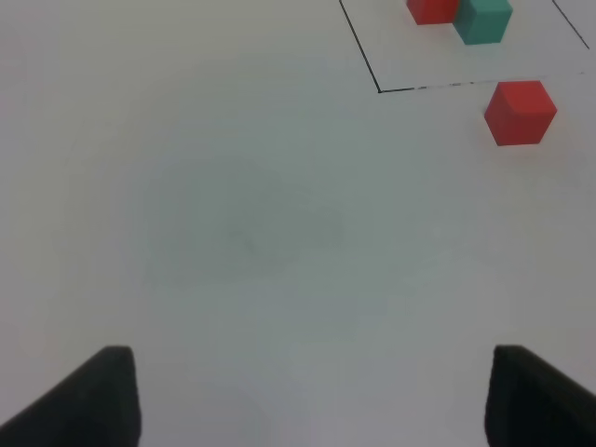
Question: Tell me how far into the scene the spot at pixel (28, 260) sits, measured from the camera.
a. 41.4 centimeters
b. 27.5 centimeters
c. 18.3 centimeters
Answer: a.

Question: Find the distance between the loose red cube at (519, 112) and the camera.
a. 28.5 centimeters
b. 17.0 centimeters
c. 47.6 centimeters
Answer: c.

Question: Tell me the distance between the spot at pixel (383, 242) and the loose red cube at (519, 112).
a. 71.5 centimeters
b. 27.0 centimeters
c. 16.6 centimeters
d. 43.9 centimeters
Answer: c.

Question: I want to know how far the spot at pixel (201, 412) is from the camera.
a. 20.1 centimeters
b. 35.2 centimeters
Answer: b.

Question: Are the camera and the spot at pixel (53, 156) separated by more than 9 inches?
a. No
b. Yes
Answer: b.

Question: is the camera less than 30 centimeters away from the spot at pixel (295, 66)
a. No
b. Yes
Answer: a.

